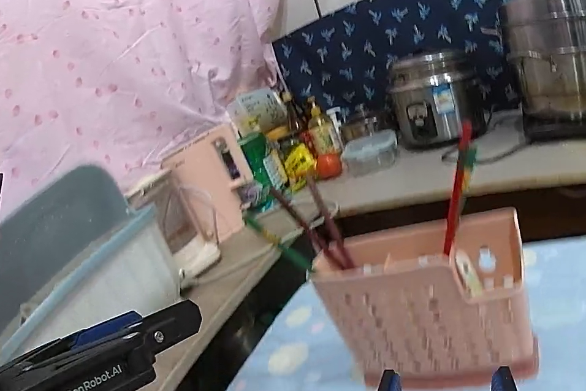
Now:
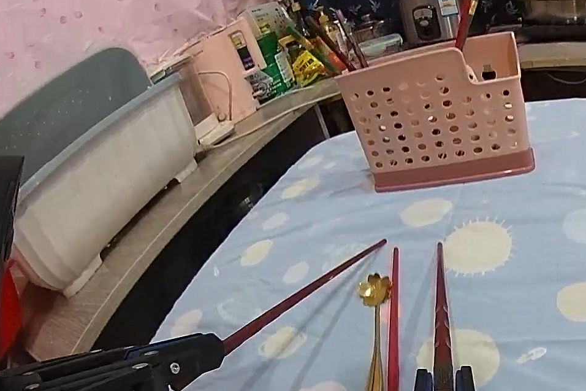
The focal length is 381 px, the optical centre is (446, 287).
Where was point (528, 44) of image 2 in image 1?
[530, 146]
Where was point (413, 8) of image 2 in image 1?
[407, 105]
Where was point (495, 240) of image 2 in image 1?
out of view
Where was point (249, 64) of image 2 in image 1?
[235, 175]
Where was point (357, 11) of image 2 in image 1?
[351, 98]
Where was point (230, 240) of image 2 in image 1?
out of view
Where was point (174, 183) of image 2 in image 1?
hidden
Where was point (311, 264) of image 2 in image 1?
out of view
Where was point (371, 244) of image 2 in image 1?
out of view
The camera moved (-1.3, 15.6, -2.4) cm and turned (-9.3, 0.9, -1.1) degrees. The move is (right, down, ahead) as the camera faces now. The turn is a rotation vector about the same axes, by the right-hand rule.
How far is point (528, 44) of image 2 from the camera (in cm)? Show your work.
Match in image 1: (530, 146)
Lens distortion: too large to triangulate
Depth ≈ 79.9 cm
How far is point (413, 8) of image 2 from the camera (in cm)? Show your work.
Match in image 1: (407, 105)
Lens distortion: too large to triangulate
Depth ≈ 85.7 cm
